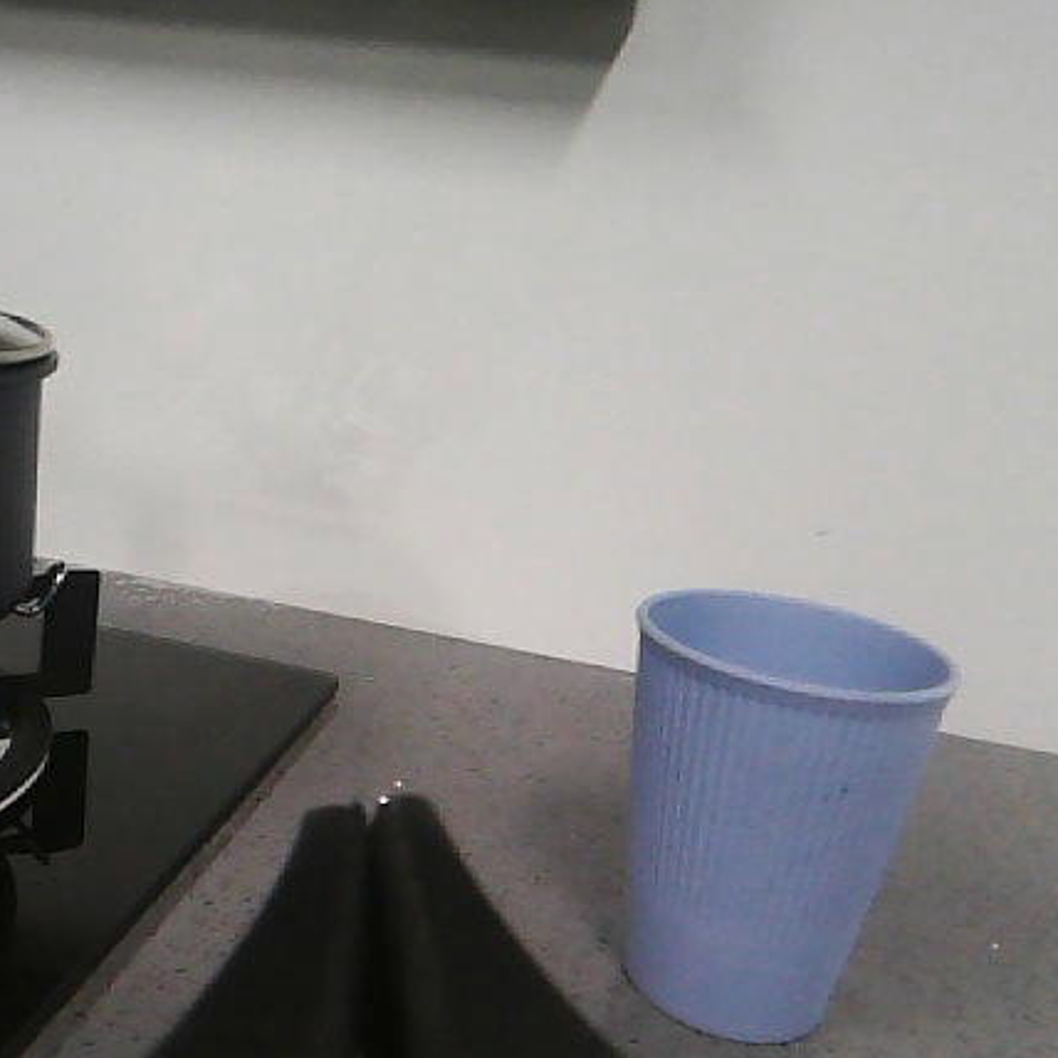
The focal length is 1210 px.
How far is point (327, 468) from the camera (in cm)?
62.0
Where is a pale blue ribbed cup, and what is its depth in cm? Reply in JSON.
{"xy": [787, 713], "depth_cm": 28.2}
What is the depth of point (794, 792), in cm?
28.6
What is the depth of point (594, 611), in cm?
60.7
